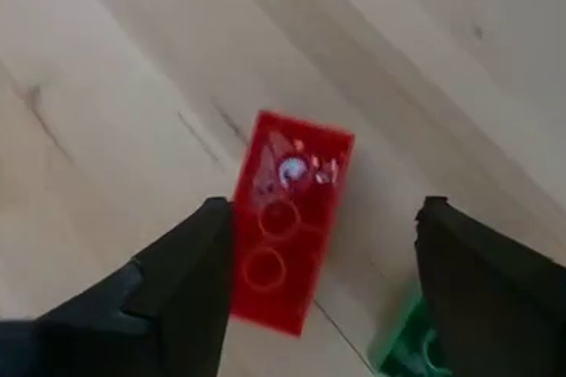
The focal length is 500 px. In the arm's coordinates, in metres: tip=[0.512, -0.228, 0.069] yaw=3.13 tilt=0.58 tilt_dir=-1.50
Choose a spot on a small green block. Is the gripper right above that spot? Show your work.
Small green block: at (415, 346)
Where the gripper would land: (322, 226)
Offset right in the image ~ 0.031 m
Offset up in the image ~ -0.040 m
Image right, in the arm's axes = (cos(yaw), sin(yaw)) = (cos(3.13), sin(3.13)) = (-1.000, 0.012)
Image up, in the arm's axes = (-sin(yaw), cos(yaw)) = (-0.012, -1.000)
Move = offset right * image right + offset up * image up = 0.031 * (-1.000, 0.012) + (-0.040) * (-0.012, -1.000) = (-0.031, 0.040) m
Target = tip + move = (0.512, -0.228) + (-0.031, 0.040) = (0.481, -0.188) m
Distance to move = sqrt((-0.031)**2 + 0.040**2) = 0.051 m
Lined up (within 0.02 m)? 0.051 >= 0.02, so no
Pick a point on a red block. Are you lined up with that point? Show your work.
Red block: at (288, 220)
Where the gripper would land: (322, 226)
Offset right in the image ~ -0.010 m
Offset up in the image ~ 0.002 m
Image right, in the arm's axes = (cos(yaw), sin(yaw)) = (cos(3.13), sin(3.13)) = (-1.000, 0.012)
Image up, in the arm's axes = (-sin(yaw), cos(yaw)) = (-0.012, -1.000)
Move = offset right * image right + offset up * image up = -0.010 * (-1.000, 0.012) + 0.002 * (-0.012, -1.000) = (0.010, -0.002) m
Target = tip + move = (0.512, -0.228) + (0.010, -0.002) = (0.522, -0.230) m
Distance to move = sqrt(0.010**2 + (-0.002)**2) = 0.010 m
Lined up (within 0.02 m)? 0.010 < 0.02, so yes
